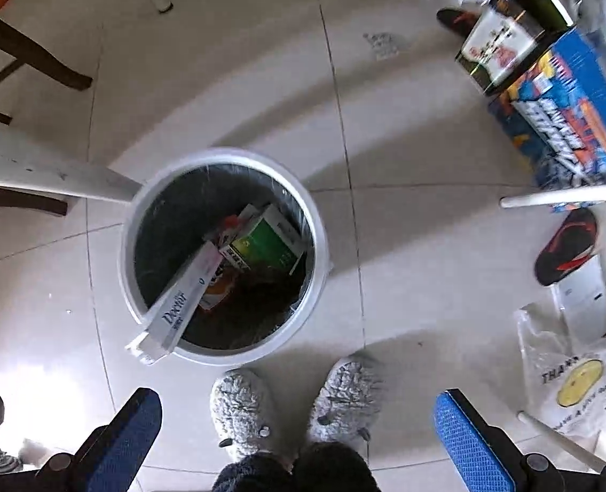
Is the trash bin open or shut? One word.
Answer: Open
Which one is closer to the lens, point 50,401 or point 66,179, in this image?
Answer: point 66,179
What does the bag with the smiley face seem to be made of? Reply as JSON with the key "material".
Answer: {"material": "plastic"}
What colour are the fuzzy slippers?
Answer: Light grey
At what distance from the camera does the green box located at 270,245 appear?
Answer: 446 millimetres
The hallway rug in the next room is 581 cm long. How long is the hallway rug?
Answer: The hallway rug is 581 cm long.
Distance from the green box located at 270,245 to point 345,196?
Answer: 229 millimetres
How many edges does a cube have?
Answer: A cube has 12 edges.
